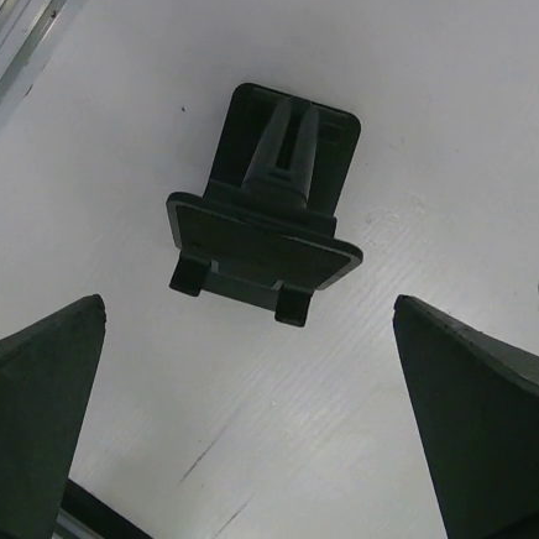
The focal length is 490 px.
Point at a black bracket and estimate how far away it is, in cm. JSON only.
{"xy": [257, 245], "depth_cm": 16.9}
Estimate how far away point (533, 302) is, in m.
0.268
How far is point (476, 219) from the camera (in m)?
0.262
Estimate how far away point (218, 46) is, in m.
0.255
